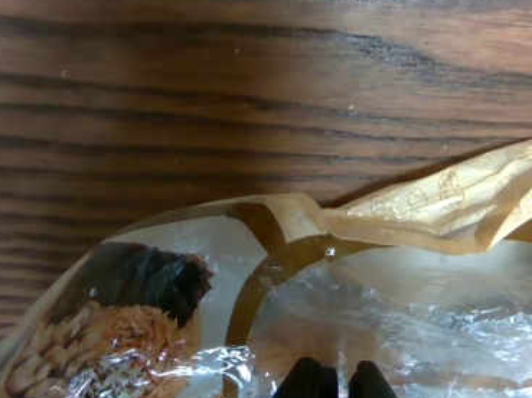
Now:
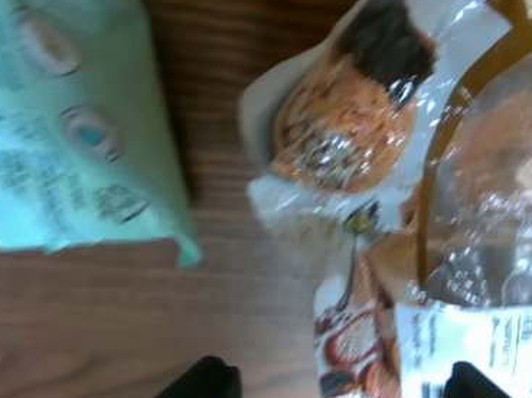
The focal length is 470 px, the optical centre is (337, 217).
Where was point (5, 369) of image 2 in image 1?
out of view
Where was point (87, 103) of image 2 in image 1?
out of view
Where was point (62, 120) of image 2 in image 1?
out of view
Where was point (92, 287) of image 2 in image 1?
out of view
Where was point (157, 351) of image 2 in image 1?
out of view
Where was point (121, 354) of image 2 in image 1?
out of view
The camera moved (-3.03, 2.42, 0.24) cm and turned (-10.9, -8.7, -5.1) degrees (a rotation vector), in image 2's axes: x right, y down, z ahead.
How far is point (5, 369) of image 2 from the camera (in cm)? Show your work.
Same point in image 1: out of view, so can't triangulate
Depth ≈ 17.2 cm
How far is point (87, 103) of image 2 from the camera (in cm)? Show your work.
Same point in image 1: out of view, so can't triangulate
Depth ≈ 9.2 cm
